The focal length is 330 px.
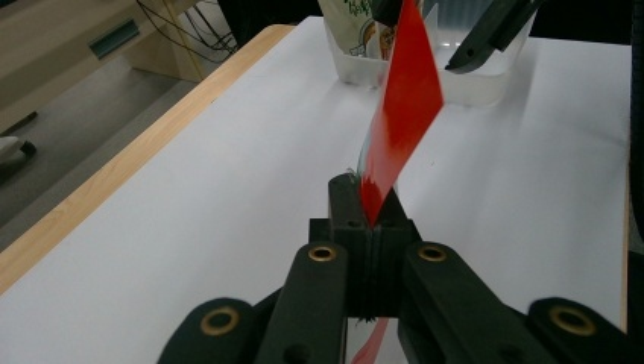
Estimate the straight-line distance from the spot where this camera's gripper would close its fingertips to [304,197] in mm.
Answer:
237

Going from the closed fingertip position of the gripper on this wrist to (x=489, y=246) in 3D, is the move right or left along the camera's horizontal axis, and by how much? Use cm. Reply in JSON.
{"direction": "right", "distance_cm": 13.4}

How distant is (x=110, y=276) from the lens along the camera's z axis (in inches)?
12.71

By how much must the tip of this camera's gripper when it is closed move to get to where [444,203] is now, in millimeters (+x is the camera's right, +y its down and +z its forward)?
(108, 15, 203)

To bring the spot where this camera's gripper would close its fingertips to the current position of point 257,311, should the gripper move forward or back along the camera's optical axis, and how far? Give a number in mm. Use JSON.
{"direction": "back", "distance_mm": 48}

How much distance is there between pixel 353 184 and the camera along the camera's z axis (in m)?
0.12

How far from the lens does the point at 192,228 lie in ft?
1.13

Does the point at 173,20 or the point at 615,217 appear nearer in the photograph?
the point at 615,217

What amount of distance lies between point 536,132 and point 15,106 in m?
1.46

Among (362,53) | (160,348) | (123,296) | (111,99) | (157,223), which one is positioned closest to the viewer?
(160,348)

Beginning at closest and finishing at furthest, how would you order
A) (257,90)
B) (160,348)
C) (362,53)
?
1. (160,348)
2. (362,53)
3. (257,90)

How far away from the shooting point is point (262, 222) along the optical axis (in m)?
0.34

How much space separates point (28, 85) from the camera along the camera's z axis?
1095 millimetres

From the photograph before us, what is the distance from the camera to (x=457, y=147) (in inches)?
14.07

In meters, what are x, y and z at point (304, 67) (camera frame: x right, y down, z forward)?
(-0.025, -0.177, 0.509)

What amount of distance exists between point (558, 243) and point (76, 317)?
1.415 ft

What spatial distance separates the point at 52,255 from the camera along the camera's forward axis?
1.151 feet

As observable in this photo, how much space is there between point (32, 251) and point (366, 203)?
461mm

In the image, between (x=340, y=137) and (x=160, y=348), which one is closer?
(x=160, y=348)

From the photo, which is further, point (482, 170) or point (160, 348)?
point (482, 170)

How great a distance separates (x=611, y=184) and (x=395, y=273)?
0.33 meters

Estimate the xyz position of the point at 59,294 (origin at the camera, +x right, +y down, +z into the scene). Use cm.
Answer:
(-25.5, 11.1, 31.8)

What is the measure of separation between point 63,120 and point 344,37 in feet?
5.95

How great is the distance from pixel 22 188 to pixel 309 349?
1.82 meters

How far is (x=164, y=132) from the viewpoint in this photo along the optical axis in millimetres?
490

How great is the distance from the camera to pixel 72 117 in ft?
5.44

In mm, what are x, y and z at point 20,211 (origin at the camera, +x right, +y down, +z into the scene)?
(-1185, 120, 1287)
